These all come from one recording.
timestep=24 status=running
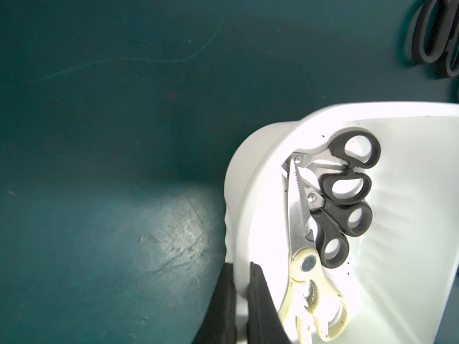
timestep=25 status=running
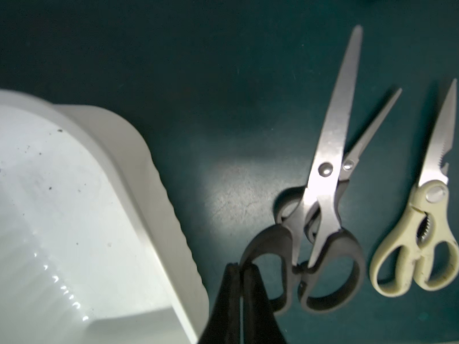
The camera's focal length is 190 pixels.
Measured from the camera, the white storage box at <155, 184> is 152 millimeters away.
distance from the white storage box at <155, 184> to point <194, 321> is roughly 93 millimeters
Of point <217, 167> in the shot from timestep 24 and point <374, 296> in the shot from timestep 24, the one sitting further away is point <374, 296> in the shot from timestep 24.
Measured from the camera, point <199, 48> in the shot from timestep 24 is 124 millimeters away.
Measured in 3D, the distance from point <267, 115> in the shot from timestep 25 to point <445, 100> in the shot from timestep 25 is 138 millimeters.
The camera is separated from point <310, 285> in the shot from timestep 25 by 97 millimeters.
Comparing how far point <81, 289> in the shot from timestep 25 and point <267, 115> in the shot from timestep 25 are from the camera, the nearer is point <267, 115> in the shot from timestep 25.
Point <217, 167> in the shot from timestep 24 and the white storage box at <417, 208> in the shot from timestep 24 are 156 millimeters apart.
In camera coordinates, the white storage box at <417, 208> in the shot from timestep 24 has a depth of 138 millimeters.
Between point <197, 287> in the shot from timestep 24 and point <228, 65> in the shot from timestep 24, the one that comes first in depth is point <228, 65> in the shot from timestep 24.
